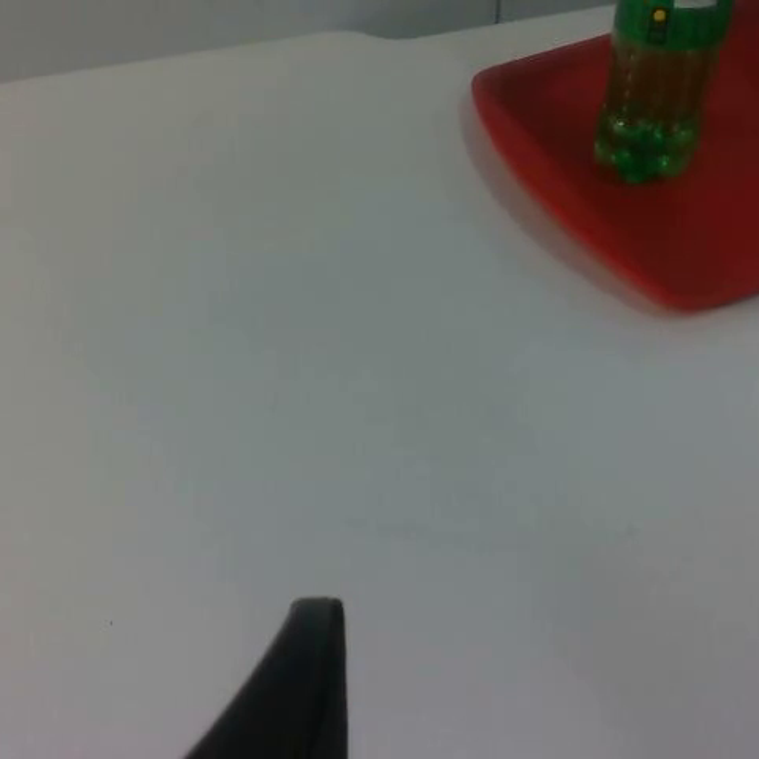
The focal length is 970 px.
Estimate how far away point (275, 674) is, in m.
0.095
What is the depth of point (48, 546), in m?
0.453
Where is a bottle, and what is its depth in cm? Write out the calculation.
Pixel: (666, 40)
Endpoints: (610, 79), (703, 94)
Size in the image = sqrt((703 - 610)^2 + (94 - 79)^2) = 94 px
Real size ≈ 5.4 cm
Depth = focal length * real size / size in the image = 970 * 5.4 / 94 = 55.7 cm
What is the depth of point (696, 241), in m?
0.581
